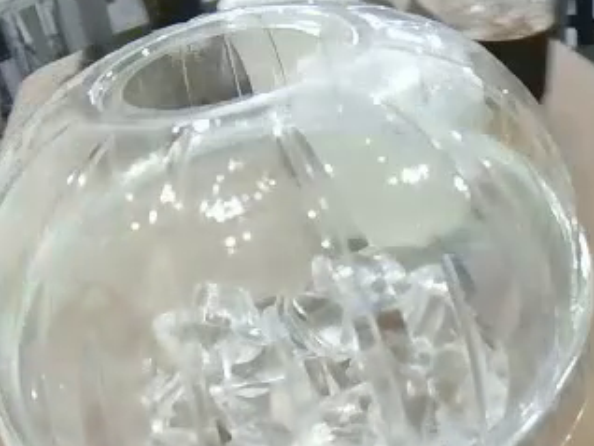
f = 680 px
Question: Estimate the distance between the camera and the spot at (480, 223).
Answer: 89 mm

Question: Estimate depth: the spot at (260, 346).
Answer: 84 mm

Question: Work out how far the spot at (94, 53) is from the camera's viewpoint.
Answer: 832 mm

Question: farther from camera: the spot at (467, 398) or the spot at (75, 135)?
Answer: the spot at (75, 135)

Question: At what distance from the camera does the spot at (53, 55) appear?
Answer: 2463 mm

